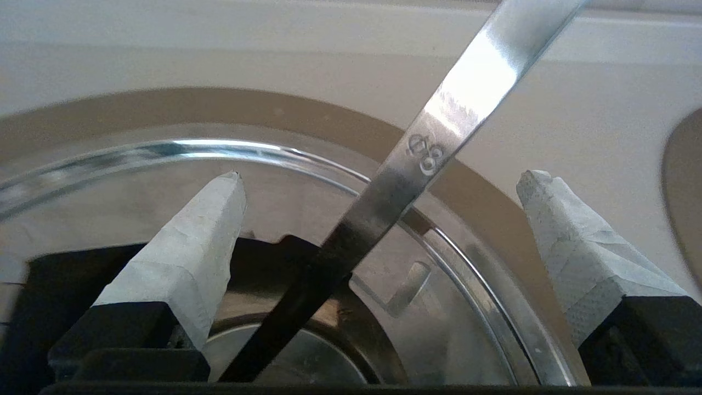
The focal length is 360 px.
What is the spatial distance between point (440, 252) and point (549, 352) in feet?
0.155

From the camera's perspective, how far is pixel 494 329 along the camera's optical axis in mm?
119

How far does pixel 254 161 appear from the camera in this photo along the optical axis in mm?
155

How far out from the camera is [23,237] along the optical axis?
12.8 cm

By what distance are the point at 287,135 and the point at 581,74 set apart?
7.31 inches

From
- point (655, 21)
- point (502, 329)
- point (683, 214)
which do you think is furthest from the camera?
point (655, 21)

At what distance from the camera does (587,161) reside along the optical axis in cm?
17.4

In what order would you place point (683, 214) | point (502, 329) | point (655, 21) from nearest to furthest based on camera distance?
point (502, 329) < point (683, 214) < point (655, 21)

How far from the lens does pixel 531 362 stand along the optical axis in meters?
0.112

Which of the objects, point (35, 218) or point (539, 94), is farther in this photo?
point (539, 94)

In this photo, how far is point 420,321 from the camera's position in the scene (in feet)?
0.400

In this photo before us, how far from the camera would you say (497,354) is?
0.375 feet

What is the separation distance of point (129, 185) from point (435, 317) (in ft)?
0.429

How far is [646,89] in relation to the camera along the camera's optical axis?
21.5 cm

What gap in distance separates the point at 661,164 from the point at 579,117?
0.044 metres

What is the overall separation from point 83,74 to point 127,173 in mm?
83

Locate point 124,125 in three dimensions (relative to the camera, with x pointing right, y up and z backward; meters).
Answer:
(-0.102, 0.035, -0.159)

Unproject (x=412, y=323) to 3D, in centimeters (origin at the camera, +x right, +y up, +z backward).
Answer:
(2.1, -4.1, -12.2)

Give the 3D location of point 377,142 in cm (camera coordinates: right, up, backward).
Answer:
(1.2, 2.8, -16.5)

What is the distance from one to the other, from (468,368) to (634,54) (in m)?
0.253

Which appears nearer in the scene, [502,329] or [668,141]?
[502,329]

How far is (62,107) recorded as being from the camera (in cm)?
16.5

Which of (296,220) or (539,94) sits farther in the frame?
(539,94)
